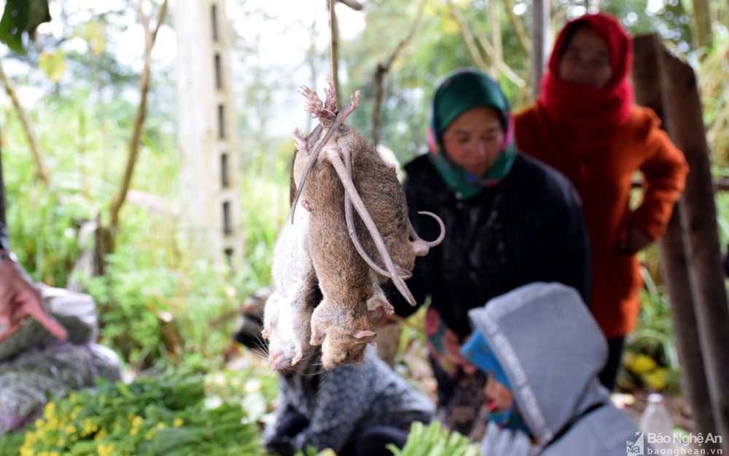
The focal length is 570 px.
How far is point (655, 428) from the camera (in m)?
3.289
